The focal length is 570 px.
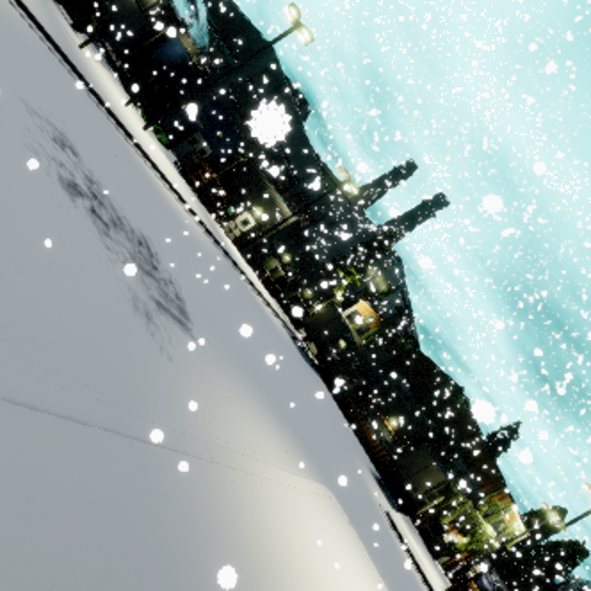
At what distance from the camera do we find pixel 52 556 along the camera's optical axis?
398 centimetres

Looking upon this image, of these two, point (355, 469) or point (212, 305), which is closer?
point (212, 305)

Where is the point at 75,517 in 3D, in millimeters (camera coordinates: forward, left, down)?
(4481, 1763, 1734)

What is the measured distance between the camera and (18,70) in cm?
1198

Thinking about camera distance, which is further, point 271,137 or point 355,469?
point 355,469

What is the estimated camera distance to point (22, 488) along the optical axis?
401 cm

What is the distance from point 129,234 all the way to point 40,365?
7.81 m

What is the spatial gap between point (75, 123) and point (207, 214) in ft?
70.1

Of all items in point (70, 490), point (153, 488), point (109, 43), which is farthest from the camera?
point (109, 43)

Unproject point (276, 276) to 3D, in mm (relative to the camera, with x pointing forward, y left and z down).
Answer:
(46529, 1822, -1712)

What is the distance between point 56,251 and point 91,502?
4.36m

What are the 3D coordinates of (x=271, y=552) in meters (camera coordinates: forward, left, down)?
(8.87, 0.44, 3.76)

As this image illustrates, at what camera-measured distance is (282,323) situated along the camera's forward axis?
148 ft

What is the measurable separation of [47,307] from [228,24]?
4020 centimetres

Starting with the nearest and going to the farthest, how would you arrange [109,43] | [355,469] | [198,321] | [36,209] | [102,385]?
[102,385]
[36,209]
[198,321]
[355,469]
[109,43]

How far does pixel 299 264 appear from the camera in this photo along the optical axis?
49.2 m

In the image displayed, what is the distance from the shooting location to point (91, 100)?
64.7 ft

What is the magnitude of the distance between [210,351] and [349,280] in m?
46.7

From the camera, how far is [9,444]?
415 cm

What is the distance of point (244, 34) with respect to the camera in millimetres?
40220

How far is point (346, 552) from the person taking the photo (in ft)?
47.5

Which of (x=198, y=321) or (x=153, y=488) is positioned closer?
(x=153, y=488)

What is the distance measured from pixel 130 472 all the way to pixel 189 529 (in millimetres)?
1120
